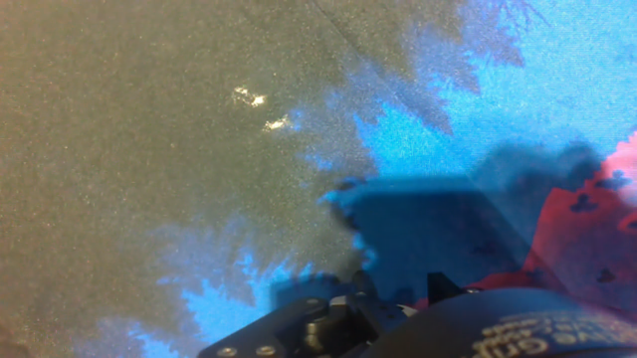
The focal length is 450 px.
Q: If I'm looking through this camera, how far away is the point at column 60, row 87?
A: 0.215 metres
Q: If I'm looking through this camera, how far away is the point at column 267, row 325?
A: 0.120 metres
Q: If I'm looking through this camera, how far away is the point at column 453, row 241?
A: 0.229 metres
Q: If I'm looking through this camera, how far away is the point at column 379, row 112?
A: 0.223 metres
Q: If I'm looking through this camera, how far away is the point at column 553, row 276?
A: 0.232 metres
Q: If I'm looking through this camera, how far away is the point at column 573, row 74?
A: 0.224 metres
